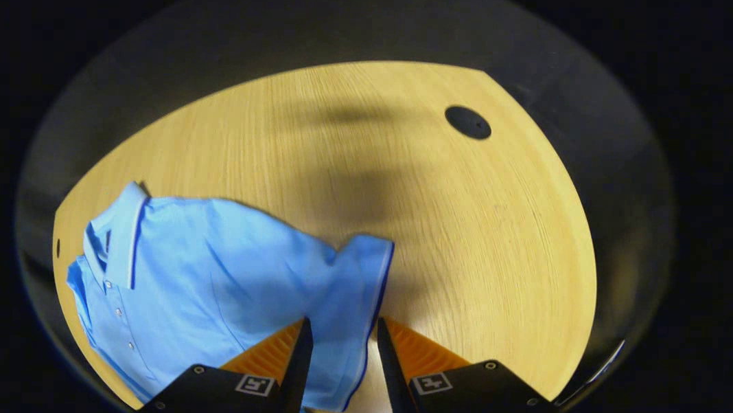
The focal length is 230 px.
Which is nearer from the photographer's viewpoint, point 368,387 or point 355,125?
point 368,387

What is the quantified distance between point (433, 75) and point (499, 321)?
0.303 metres

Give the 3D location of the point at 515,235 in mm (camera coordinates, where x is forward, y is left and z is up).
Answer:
(155, -128, -23)

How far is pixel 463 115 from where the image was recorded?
0.199 meters

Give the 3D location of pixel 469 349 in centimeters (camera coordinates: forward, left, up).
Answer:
(11.9, -8.4, -11.8)

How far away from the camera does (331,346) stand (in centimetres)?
11.6

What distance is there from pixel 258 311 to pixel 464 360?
133 mm

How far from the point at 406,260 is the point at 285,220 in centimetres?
8.9

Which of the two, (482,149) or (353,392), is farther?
(482,149)

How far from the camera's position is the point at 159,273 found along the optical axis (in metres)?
0.111

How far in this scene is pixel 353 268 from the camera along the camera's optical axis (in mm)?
137

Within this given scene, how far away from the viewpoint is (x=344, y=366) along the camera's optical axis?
0.111 m

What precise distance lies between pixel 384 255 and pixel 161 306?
0.622 ft

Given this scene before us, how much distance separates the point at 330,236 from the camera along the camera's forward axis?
0.145 metres

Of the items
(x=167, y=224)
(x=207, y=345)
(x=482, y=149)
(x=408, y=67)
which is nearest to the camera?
(x=207, y=345)

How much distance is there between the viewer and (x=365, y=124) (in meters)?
0.182

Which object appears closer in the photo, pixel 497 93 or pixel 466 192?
pixel 466 192

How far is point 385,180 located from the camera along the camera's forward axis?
0.535 ft

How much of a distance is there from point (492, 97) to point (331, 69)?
20.7 centimetres

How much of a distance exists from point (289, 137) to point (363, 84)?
0.110 m

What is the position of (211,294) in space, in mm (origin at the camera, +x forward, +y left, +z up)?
(112, 106, -67)

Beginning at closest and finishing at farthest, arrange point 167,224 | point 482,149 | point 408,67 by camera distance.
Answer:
point 167,224, point 482,149, point 408,67

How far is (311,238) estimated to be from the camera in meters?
0.143
